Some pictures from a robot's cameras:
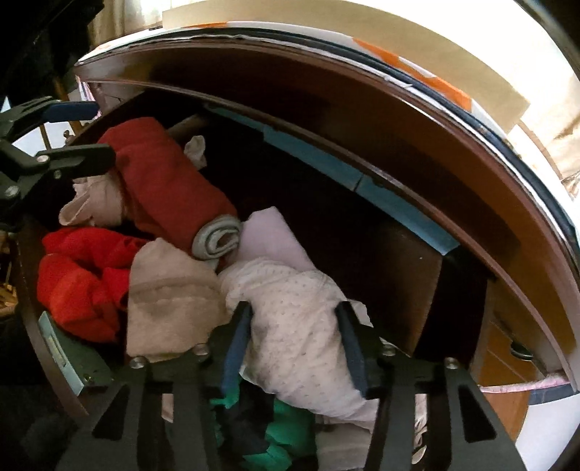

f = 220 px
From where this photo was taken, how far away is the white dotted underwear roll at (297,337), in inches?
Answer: 3.9 inches
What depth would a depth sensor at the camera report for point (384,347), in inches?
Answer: 3.0 inches
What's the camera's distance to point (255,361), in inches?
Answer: 3.9 inches
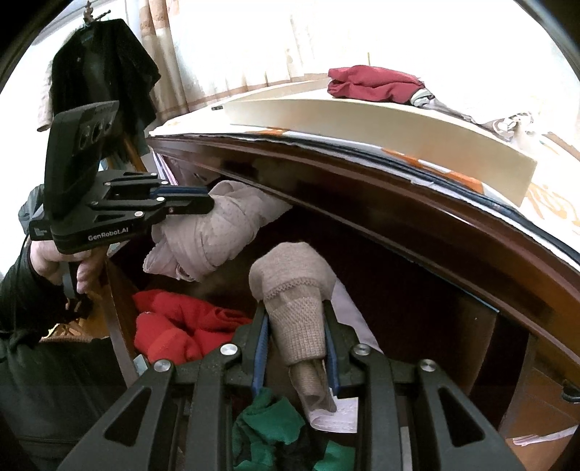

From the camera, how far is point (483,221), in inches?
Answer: 3.4 inches
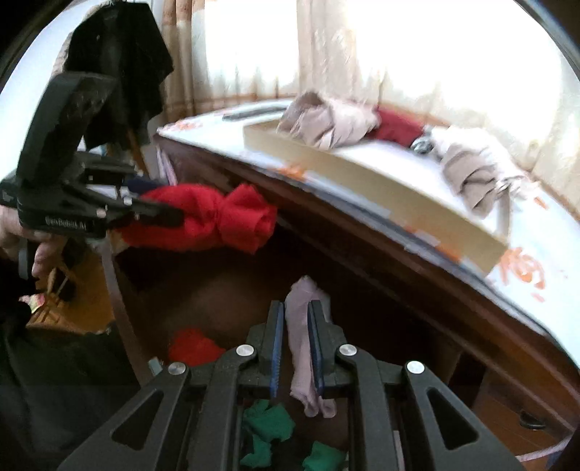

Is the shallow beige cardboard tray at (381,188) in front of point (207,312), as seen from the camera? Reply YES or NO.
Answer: YES
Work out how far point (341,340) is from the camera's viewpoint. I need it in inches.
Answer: 3.3 inches
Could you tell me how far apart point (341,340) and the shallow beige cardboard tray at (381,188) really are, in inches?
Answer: 3.9 inches
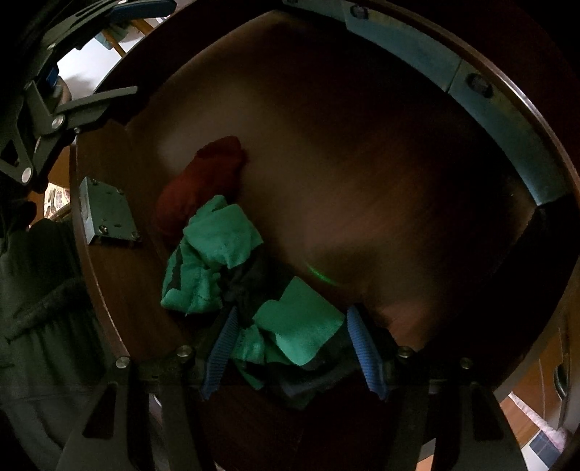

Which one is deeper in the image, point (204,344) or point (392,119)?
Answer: point (392,119)
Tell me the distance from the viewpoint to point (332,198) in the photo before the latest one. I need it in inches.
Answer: 5.9 inches
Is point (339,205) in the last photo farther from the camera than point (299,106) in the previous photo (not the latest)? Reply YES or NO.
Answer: NO
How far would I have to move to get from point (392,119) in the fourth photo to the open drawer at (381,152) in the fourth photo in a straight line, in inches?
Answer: 1.2 inches
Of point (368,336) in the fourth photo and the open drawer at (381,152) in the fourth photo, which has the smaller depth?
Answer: point (368,336) in the fourth photo
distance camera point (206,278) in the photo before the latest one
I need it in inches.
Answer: 11.7 inches
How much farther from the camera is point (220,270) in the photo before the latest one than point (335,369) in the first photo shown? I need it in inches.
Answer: 8.5 inches
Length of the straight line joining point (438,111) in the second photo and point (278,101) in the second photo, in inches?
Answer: 10.1 inches
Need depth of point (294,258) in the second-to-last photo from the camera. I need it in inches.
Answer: 12.7 inches
